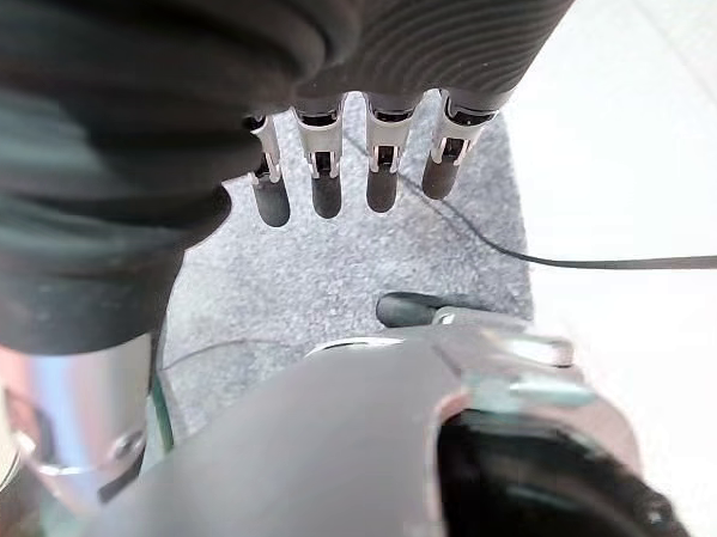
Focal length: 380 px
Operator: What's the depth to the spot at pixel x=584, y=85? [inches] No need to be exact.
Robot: 25
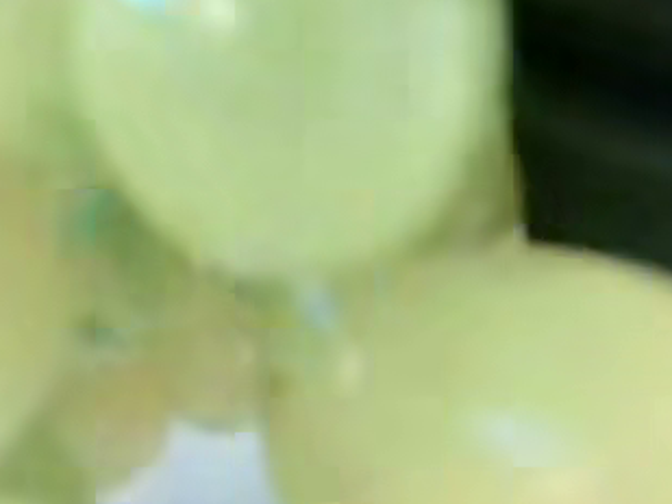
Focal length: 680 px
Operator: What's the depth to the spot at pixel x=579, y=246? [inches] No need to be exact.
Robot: 3
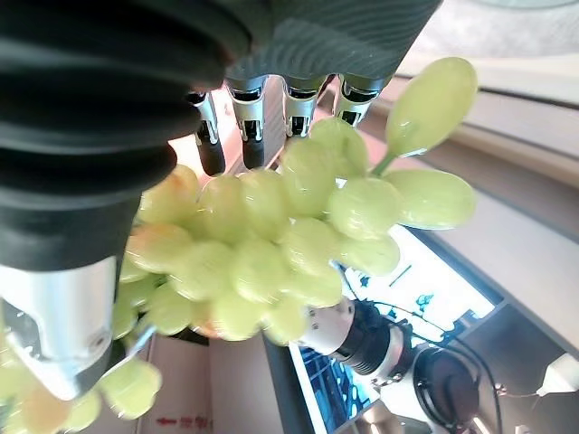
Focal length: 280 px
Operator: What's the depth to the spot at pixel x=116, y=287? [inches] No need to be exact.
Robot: 3
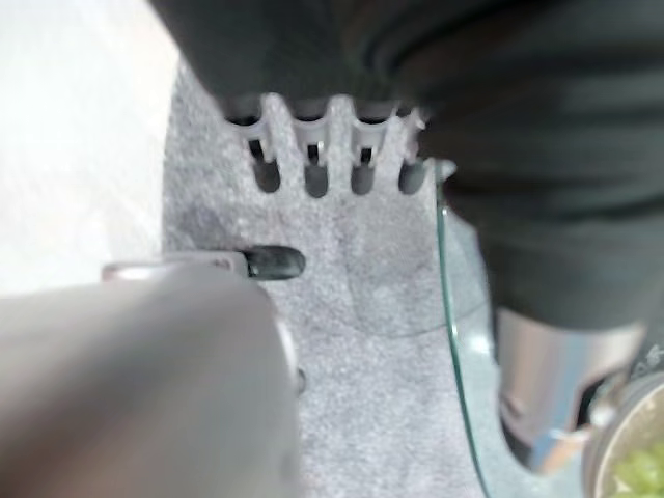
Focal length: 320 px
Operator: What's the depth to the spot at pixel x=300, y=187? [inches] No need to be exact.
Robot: 25
